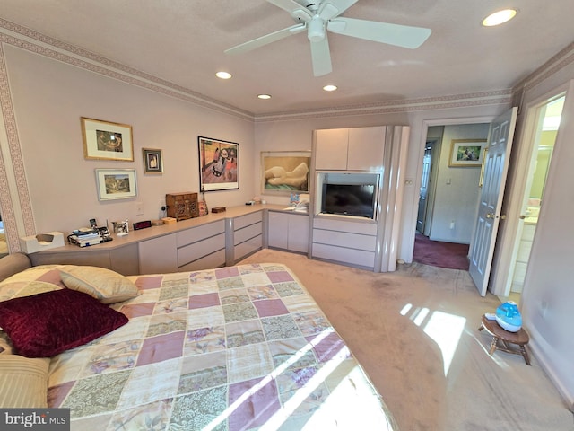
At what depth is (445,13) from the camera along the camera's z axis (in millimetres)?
1539

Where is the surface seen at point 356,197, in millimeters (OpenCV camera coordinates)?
(1025, -271, 3631)

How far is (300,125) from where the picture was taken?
4.20 m

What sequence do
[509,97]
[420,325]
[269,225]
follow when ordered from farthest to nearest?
[269,225] → [509,97] → [420,325]

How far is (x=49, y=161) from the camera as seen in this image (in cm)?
205

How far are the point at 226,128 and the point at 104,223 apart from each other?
2.23 metres

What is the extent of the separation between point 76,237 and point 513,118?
4273mm

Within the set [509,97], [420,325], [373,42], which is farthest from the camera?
[509,97]

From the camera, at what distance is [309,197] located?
12.9 feet

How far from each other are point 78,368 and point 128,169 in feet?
6.87

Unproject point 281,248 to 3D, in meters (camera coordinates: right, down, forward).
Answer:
(-0.10, 0.57, 4.27)

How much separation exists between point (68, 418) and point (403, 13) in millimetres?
2606

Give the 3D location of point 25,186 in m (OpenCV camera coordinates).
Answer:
(-2.07, -0.23, 1.95)

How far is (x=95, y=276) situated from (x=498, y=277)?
390cm

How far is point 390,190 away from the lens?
3320mm

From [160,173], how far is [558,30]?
3.73 m

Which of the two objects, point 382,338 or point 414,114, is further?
point 414,114

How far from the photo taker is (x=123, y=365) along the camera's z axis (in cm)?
111

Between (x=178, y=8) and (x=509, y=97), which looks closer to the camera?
(x=178, y=8)

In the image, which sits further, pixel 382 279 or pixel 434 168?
pixel 434 168

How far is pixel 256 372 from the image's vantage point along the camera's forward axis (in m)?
1.09

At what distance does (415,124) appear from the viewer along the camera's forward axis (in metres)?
3.47

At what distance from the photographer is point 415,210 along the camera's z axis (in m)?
3.65
